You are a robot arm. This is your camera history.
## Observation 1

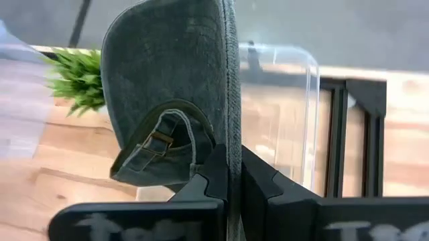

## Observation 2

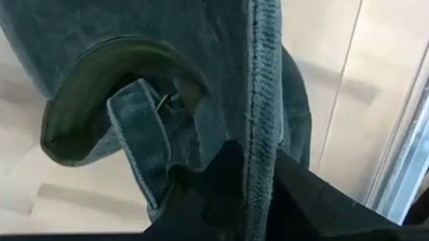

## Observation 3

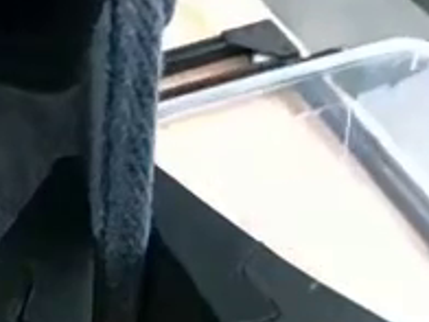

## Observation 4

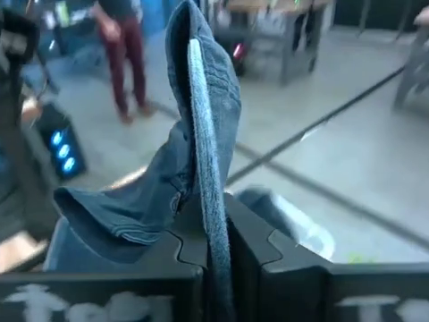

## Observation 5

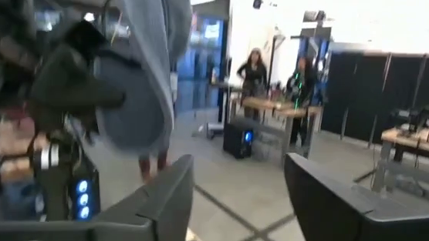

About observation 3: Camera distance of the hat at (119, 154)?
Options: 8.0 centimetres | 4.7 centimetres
8.0 centimetres
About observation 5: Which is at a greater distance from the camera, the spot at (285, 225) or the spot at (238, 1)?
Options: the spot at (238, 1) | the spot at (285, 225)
the spot at (238, 1)
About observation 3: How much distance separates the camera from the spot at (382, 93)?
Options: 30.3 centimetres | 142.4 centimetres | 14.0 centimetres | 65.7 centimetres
65.7 centimetres
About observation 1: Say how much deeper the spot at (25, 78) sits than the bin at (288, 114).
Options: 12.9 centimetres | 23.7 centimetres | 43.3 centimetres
12.9 centimetres
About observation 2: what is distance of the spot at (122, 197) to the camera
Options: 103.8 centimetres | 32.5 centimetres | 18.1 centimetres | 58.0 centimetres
32.5 centimetres
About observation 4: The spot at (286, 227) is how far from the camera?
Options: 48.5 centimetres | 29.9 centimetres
48.5 centimetres
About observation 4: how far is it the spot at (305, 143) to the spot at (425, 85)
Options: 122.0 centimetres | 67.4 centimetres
122.0 centimetres
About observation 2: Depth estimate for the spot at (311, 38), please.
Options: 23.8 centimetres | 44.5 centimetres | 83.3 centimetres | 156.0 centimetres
23.8 centimetres
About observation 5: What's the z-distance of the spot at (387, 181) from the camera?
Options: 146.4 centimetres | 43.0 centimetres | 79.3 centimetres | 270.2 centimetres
270.2 centimetres
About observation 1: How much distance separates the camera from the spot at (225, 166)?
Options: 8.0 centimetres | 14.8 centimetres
8.0 centimetres
